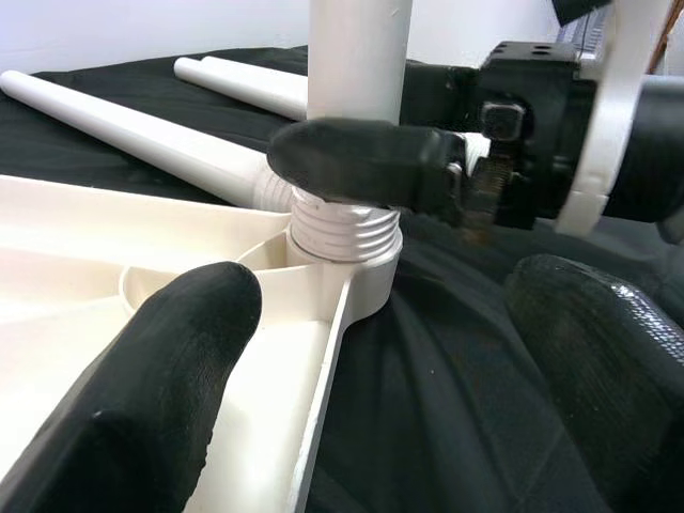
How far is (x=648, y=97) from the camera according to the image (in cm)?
12.6

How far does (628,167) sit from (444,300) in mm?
130

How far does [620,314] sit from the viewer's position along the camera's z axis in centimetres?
7.0

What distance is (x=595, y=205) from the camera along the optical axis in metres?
0.134

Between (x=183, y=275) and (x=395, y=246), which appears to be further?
(x=395, y=246)

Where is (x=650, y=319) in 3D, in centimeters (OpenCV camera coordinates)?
(4.7, 1.0, 6.7)

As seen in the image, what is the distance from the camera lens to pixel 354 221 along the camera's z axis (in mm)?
179

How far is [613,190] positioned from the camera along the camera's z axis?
135 mm

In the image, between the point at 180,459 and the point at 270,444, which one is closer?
the point at 180,459

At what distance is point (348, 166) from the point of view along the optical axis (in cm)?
13.8

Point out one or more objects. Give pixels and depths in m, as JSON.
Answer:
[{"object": "corner socket", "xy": [371, 291], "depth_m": 0.205}]

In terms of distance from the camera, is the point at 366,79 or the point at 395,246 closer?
the point at 366,79

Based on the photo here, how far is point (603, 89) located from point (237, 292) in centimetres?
11.4

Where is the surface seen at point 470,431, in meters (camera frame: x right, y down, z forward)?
(0.051, 0.072, 0.179)

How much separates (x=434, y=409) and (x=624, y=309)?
0.426 feet

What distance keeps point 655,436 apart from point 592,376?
12 mm

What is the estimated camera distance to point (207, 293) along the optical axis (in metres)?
0.080

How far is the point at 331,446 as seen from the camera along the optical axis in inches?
6.65
